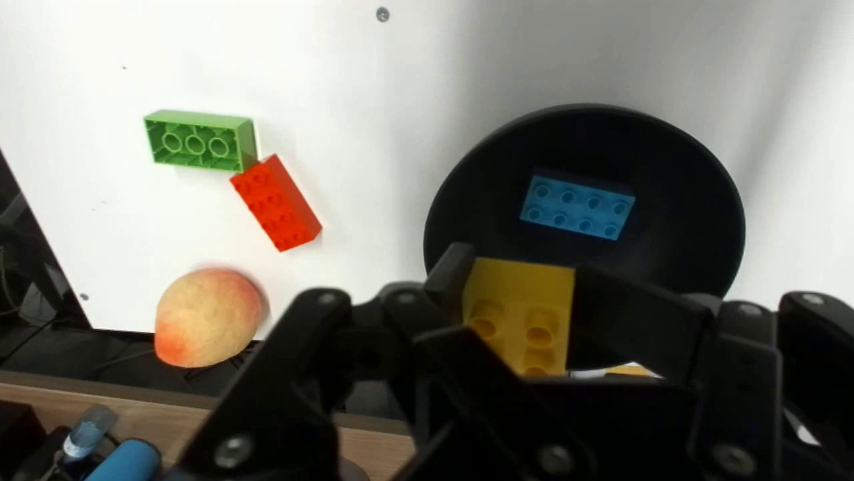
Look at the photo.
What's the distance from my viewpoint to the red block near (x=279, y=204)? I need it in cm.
Its depth is about 34.4 centimetres.

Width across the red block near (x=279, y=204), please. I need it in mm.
Looks like 36 millimetres.

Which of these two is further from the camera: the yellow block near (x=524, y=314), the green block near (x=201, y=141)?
The green block is further.

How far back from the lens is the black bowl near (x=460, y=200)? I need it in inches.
Somewhere near 12.0 inches.

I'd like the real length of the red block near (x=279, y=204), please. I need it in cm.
Best guess, 6.4 centimetres.

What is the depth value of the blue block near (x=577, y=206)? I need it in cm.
Roughly 29.6 centimetres.

